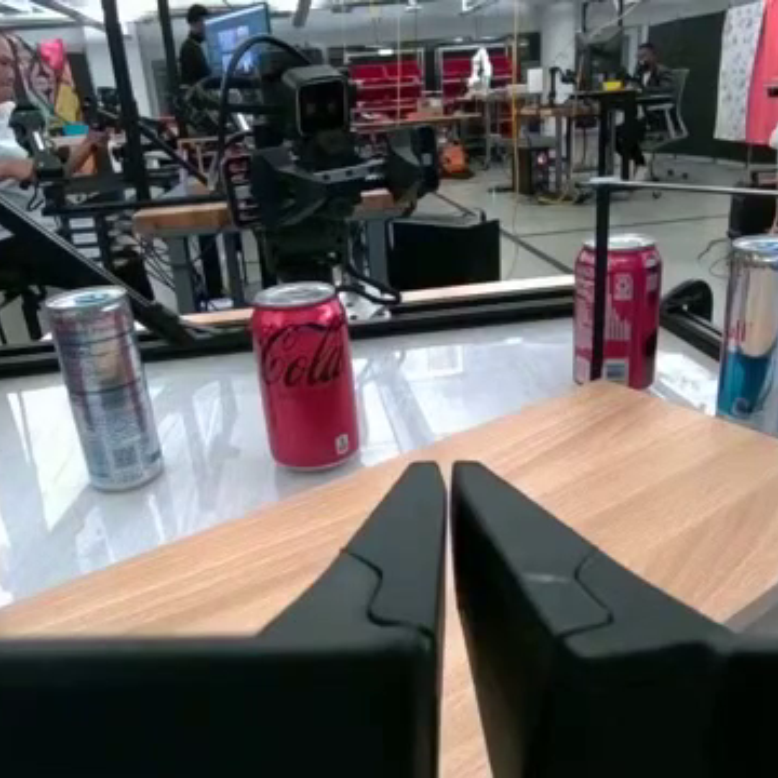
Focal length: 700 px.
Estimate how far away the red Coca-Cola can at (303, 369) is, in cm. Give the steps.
Actual size ≈ 12.8 cm
Edge pixels: (294, 285), (314, 467)
Apparent size = √((314 − 294)² + (467 − 285)²) = 183 px
Distance from the camera = focal length × actual size ÷ apparent size = 700 × 12.8 ÷ 183 = 49.0 cm
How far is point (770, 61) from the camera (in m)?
4.212
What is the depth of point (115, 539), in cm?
44.2
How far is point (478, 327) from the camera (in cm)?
80.1
